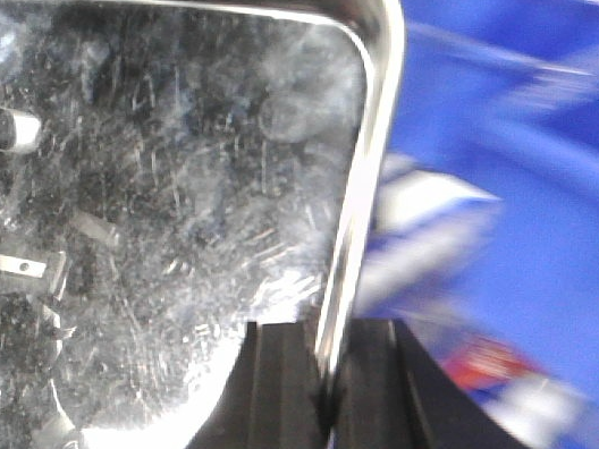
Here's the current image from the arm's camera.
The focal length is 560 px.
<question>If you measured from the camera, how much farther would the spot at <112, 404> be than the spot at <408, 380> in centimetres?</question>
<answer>7 centimeters.</answer>
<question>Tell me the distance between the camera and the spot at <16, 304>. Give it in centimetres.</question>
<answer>17 centimeters.</answer>
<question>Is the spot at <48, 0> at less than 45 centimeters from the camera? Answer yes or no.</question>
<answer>Yes.</answer>
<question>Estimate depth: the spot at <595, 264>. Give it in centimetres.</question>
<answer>32 centimeters.</answer>
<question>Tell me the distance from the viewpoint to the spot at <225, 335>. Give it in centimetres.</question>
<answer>16 centimeters.</answer>
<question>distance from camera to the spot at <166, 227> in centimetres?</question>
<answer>17 centimeters.</answer>
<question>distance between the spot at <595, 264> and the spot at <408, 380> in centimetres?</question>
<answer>28 centimeters.</answer>
